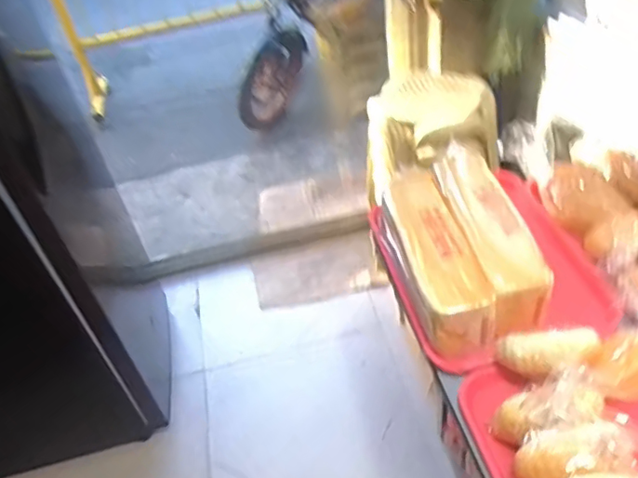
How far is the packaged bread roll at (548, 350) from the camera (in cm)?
74.8
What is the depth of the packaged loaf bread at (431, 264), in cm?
91.5
